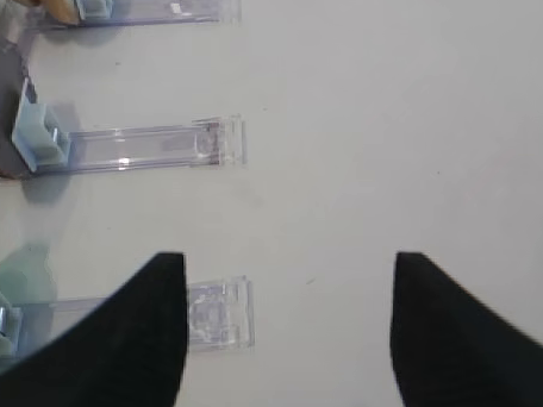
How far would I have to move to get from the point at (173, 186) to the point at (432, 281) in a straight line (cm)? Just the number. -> 27
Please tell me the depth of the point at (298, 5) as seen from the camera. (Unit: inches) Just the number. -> 18
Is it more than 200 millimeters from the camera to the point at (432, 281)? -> No.
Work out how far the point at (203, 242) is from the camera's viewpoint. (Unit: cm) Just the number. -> 34
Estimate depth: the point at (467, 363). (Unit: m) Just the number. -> 0.08
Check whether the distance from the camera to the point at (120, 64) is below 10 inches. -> No.
